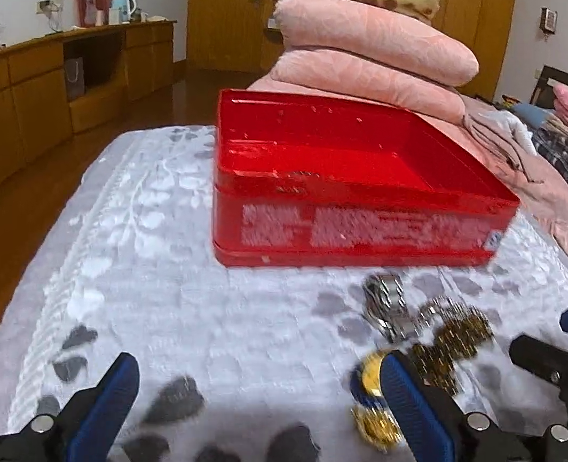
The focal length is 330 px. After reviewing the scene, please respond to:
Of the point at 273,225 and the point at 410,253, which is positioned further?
the point at 410,253

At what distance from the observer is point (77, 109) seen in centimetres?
146.8

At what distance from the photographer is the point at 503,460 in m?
0.048

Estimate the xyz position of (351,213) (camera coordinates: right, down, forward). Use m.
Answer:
(0.042, -0.011, 0.200)

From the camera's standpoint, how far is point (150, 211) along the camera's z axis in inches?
9.98

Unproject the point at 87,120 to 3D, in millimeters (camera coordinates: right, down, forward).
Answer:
(-1108, -669, 1574)

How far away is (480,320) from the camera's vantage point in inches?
7.11

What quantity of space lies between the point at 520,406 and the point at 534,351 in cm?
5.4

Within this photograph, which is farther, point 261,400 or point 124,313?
point 124,313

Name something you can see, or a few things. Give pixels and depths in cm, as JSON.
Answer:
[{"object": "wooden cabinet", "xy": [36, 98], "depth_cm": 114.7}]

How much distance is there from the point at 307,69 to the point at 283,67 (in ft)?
0.257

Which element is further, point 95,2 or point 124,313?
point 95,2

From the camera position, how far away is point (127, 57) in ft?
5.942

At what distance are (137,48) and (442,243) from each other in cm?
241.4

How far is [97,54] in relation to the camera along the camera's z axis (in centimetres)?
172.4

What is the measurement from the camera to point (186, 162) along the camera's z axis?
331 millimetres

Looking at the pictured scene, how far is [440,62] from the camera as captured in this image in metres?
0.826

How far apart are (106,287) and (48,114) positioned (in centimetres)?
165.0
